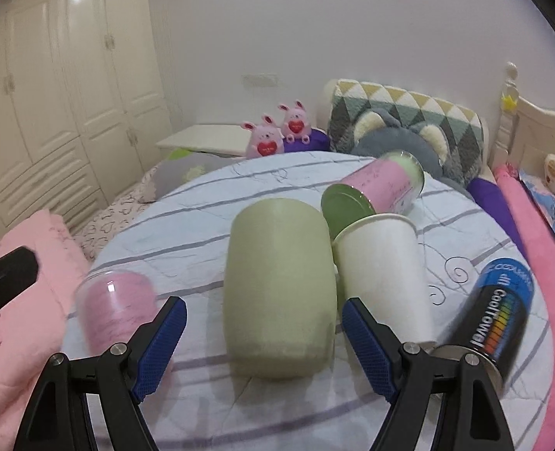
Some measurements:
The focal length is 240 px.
1. In this picture, how far from the camera is the point at (143,71)?
Roughly 130.3 cm
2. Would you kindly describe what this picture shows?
Black gripper fingers reach towards a striped tabletop holding a pale green cup, a white cup, a pink cup, a pink-and-green canister and a dark patterned can, with plush toys and white cupboards in the background.
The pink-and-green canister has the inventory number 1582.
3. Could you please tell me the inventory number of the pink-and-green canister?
Its inventory number is 1582.
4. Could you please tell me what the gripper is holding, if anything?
Nothing.
5. What is the depth value of the spot at pixel (190,236)?
Roughly 24.6 cm
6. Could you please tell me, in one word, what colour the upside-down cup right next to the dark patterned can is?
White.
